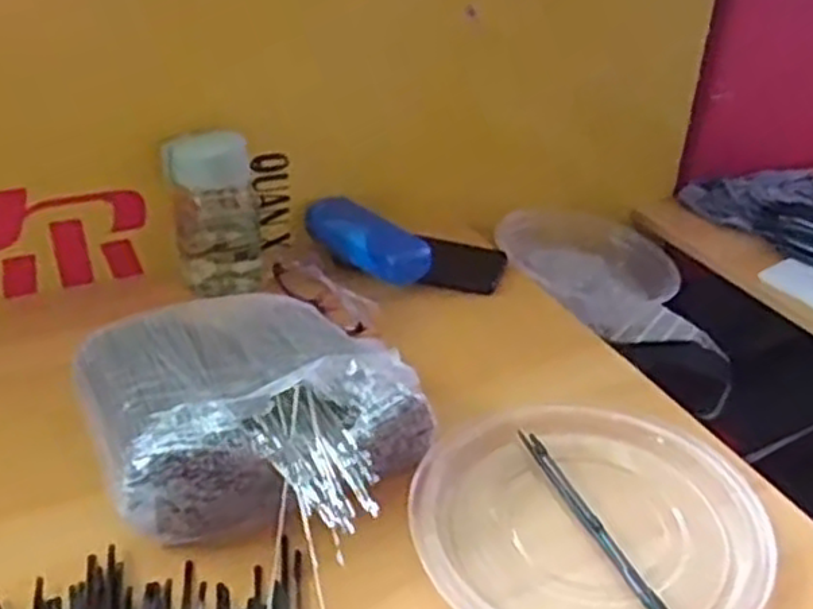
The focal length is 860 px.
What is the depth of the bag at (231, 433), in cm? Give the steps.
Opposite edges: (87, 420), (433, 420)
Actual span: about 23.3 cm
Apparent span = 433 - 87 = 346 px
Distance = focal length * actual span / apparent span = 860 * 23.3 / 346 = 57.9 cm
